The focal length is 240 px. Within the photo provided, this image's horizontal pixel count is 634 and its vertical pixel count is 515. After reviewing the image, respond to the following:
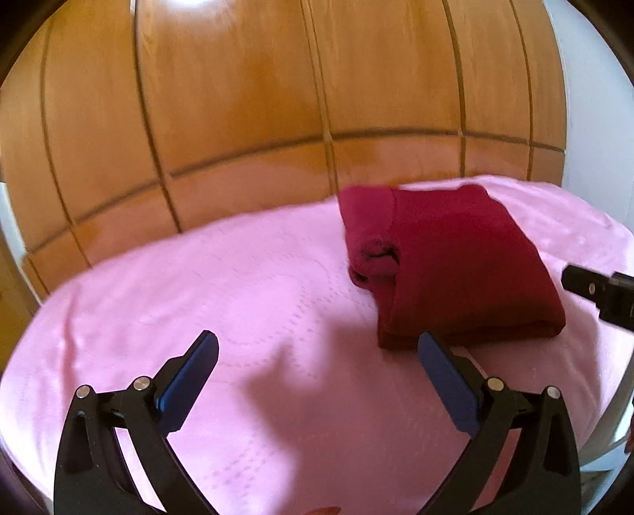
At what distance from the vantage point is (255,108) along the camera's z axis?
16.20 inches

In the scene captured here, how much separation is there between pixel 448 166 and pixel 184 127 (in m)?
0.657

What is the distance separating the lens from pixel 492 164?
57.0cm

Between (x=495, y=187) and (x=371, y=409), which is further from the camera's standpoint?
(x=495, y=187)

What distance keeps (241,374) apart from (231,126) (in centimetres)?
45.8

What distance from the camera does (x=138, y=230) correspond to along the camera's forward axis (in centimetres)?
48.9

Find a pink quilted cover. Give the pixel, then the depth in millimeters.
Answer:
(237, 285), 305 millimeters

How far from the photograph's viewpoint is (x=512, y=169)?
1.938ft

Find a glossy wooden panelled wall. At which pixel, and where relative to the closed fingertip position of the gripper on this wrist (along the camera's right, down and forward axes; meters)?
[277,99], offset (-0.082, -0.372, 0.279)

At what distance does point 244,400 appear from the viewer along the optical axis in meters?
0.172

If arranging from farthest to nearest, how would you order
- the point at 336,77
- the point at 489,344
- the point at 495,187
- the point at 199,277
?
the point at 495,187 > the point at 336,77 > the point at 199,277 > the point at 489,344

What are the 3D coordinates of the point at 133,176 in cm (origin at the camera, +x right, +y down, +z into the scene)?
(-42.4, -20.7, 41.8)

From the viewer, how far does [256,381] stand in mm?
188

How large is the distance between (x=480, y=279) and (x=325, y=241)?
228 mm

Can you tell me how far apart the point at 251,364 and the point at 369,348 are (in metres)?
0.107

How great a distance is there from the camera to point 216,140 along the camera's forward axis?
432 mm

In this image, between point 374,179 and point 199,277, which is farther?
point 374,179

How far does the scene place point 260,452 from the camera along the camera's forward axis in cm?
13.3

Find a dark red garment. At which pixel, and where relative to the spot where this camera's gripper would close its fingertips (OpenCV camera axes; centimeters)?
(452,262), offset (11.7, -3.8, 6.0)

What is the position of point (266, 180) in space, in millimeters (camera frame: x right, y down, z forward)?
(-113, -186, 505)
